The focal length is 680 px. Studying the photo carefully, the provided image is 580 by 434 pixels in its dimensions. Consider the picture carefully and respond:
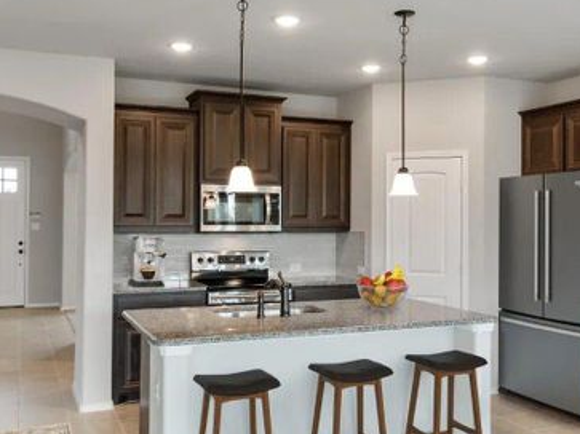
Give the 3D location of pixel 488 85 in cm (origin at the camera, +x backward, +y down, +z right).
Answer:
(-563, -110, 166)

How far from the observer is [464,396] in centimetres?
411

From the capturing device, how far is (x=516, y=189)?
5452mm

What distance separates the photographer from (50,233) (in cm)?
1011

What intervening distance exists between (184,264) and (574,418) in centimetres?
340

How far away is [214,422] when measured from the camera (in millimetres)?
3002

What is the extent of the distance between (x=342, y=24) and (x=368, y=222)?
7.37ft

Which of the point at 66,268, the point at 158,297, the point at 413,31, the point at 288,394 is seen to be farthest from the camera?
the point at 66,268

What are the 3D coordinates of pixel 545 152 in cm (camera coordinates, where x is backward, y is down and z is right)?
(-552, -53, 210)

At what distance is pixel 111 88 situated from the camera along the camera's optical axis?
5122 mm

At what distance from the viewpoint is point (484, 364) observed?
369 cm

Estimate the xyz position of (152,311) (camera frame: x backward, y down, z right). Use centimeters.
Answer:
(-386, 54, -78)

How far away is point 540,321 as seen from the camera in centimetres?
520

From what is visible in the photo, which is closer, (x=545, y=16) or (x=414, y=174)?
(x=545, y=16)

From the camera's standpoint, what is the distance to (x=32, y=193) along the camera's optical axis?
33.0ft

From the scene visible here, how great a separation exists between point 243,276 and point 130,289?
1084 millimetres

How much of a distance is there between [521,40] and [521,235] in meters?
1.61

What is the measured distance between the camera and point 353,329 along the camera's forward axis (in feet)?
11.3

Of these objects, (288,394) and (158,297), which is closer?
(288,394)

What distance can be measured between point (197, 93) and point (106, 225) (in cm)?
141

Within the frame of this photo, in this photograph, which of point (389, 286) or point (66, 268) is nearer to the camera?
point (389, 286)

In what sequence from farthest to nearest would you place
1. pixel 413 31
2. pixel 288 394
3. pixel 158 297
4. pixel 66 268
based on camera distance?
pixel 66 268, pixel 158 297, pixel 413 31, pixel 288 394

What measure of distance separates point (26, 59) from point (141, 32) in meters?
1.04
